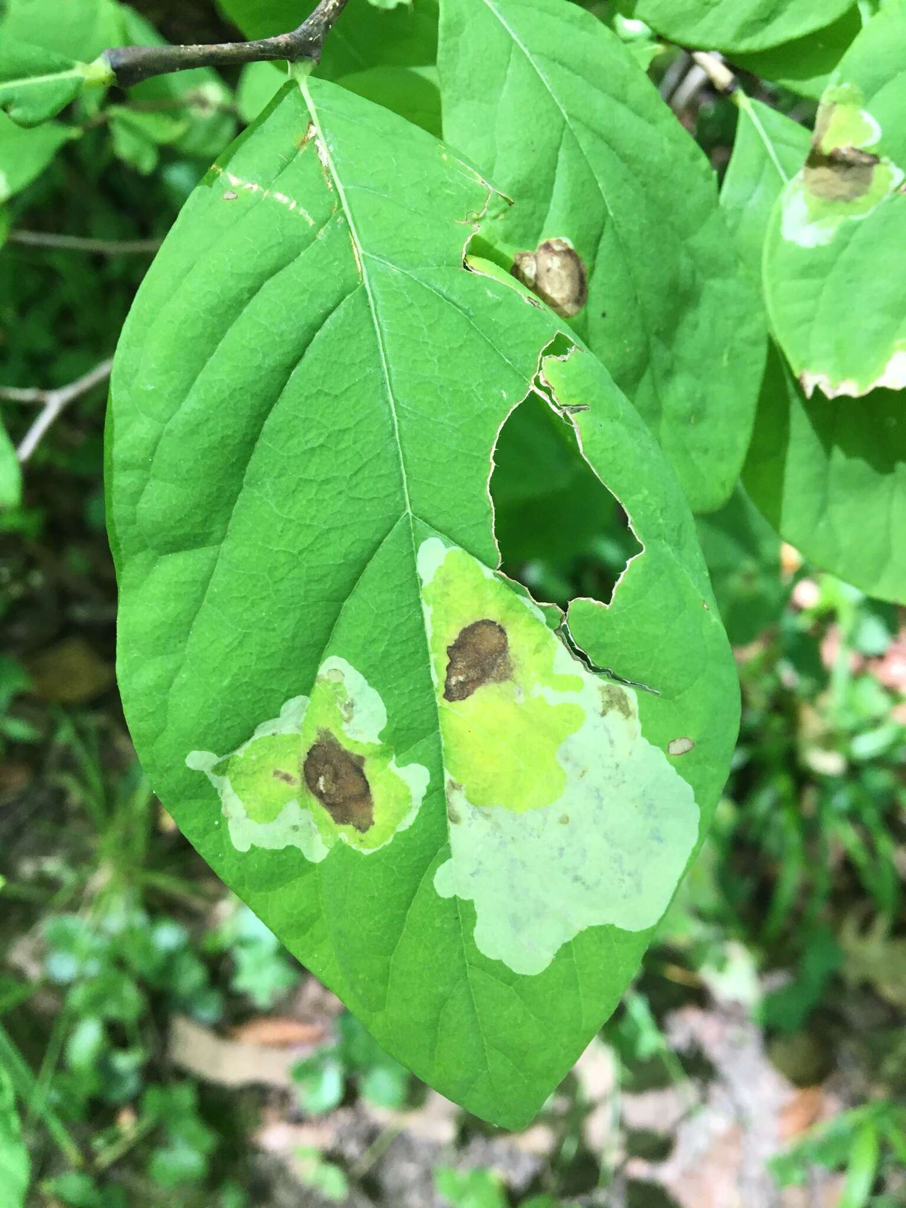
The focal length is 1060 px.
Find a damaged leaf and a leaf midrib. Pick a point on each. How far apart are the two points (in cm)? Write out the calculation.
Damaged leaf: at (399, 608), depth ≈ 9.7 cm
Leaf midrib: at (407, 498), depth ≈ 9.7 cm
Gap across the image ≈ 1.0 cm
Depth gap = 9.7 − 9.7 = 0.0 cm
Distance = √(gap across the image² + depth gap²) = √(1.0² + 0.0²) = 1.0 cm
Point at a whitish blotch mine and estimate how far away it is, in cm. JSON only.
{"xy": [545, 781], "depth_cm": 9.6}
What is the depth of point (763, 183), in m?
0.127
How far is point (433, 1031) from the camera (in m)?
0.096
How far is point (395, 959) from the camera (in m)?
0.096
